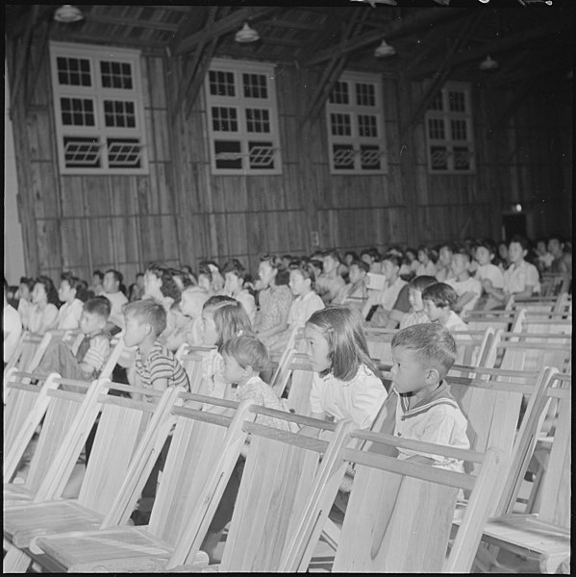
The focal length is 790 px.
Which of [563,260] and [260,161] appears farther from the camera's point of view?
[260,161]

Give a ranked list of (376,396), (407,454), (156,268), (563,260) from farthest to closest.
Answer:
(563,260) → (156,268) → (376,396) → (407,454)

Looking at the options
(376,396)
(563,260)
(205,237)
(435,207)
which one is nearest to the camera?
(376,396)

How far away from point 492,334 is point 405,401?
1993 mm

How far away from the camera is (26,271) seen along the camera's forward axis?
14242 mm

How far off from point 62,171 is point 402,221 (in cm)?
831

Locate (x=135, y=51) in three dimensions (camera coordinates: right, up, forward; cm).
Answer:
(-299, 464, 1550)

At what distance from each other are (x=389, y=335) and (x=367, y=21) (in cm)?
1318

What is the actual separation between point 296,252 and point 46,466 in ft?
46.0

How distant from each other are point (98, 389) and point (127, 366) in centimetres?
255

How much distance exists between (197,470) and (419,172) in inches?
692

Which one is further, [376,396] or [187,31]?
[187,31]

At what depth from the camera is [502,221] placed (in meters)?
21.2

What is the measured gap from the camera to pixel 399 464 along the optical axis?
2107mm

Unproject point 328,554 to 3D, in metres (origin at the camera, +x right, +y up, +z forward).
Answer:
(0.19, -1.23, 3.68)

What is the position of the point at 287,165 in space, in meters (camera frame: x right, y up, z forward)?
(-0.02, 2.70, 17.47)

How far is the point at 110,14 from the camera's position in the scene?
1480cm

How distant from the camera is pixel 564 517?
9.01 feet

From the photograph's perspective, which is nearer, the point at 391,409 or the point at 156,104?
the point at 391,409

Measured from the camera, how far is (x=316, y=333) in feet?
10.9

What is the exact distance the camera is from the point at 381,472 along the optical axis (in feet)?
7.09

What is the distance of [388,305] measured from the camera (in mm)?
9781

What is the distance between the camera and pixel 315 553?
3.62 metres
